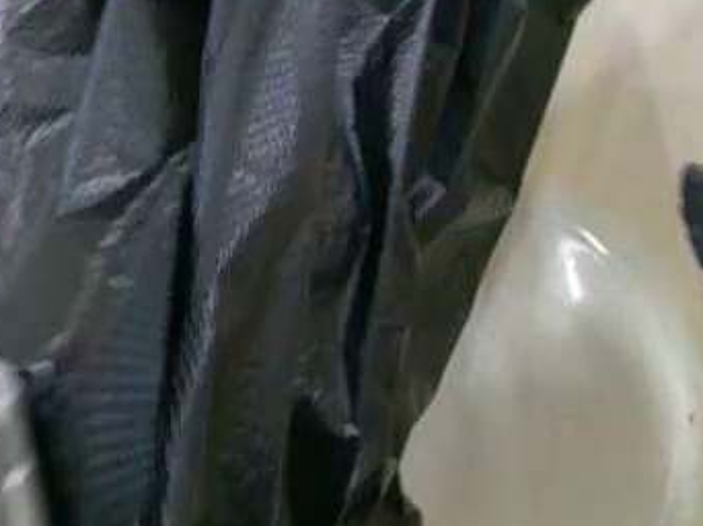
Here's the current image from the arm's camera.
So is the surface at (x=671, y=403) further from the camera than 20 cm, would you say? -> yes
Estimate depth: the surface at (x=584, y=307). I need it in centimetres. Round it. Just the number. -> 35
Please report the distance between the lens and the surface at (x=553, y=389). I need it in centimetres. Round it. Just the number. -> 36
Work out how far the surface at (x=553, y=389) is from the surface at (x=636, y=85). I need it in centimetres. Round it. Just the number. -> 15
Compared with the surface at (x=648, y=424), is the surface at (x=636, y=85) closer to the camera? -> yes
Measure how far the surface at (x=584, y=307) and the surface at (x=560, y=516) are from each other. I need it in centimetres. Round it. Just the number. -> 8
